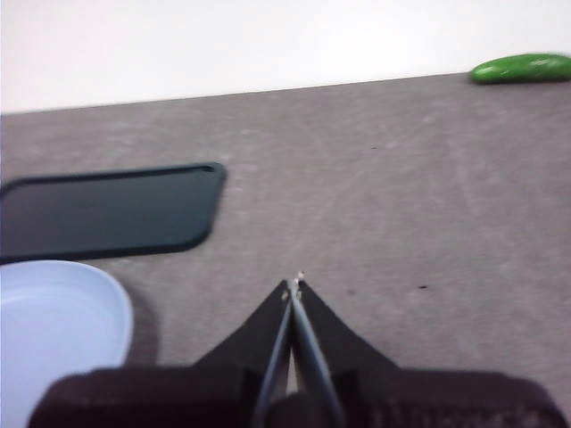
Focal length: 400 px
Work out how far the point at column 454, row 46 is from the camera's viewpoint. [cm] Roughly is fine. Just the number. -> 71
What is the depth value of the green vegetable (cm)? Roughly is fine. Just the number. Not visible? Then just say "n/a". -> 63
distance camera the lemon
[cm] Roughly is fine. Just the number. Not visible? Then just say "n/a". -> n/a
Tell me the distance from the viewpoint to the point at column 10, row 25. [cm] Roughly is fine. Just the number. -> 69
